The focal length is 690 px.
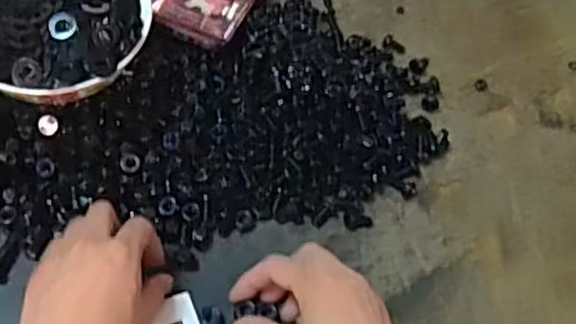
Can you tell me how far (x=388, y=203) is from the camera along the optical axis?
56.9 cm

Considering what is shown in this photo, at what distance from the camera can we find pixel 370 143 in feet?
1.843

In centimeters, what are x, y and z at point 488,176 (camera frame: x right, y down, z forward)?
(16.3, 1.0, 59.7)

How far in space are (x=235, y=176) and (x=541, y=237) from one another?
0.789 ft

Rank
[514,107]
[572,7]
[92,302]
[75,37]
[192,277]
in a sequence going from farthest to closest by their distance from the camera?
[572,7] > [514,107] > [192,277] > [75,37] > [92,302]

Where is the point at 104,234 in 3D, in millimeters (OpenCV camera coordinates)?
(-121, 47, 449)

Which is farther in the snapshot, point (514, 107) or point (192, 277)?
point (514, 107)

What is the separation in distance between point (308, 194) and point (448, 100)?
0.173m

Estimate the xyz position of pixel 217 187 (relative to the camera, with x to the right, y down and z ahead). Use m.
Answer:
(-0.055, 0.018, 0.527)

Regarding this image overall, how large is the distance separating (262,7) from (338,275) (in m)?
0.286

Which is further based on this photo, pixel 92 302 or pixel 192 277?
pixel 192 277

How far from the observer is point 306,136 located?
0.545m

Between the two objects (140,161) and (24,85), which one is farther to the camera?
(140,161)

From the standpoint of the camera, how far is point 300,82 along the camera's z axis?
55.1cm

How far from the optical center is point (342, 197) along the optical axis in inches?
21.88

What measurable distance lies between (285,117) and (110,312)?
0.206 m

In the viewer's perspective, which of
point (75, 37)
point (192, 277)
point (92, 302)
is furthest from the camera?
point (192, 277)

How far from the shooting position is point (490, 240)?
0.563m

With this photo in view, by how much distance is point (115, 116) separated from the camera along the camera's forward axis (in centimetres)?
51.5

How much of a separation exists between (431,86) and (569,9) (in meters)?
0.202

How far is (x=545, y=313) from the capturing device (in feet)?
1.752

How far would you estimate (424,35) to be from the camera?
67.9 centimetres

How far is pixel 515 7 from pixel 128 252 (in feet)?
1.575
